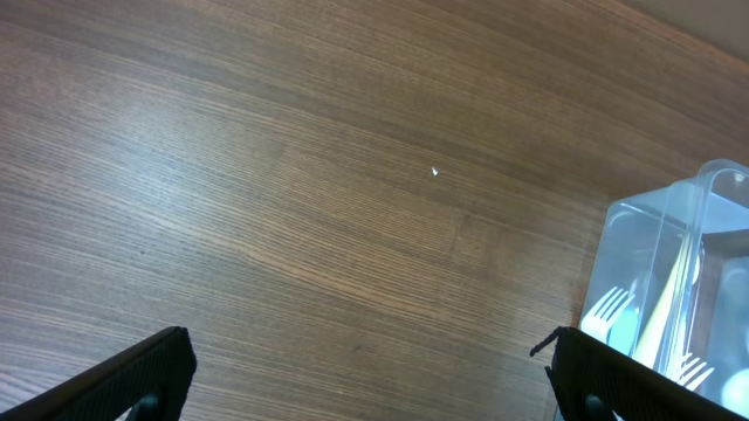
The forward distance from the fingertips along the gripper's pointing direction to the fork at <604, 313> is 19.3 centimetres.
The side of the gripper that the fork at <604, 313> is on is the right.
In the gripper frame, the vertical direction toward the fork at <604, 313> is down.
